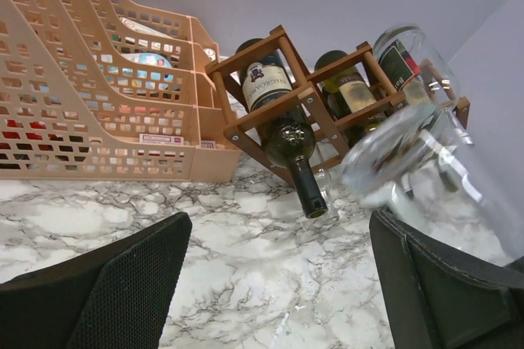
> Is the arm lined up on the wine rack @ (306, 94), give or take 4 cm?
No
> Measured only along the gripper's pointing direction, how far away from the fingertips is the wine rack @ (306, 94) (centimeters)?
About 23.4 cm
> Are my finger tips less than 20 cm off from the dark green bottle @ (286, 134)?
No
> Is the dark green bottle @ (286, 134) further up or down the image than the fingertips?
Up
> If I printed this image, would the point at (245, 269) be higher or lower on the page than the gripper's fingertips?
Lower
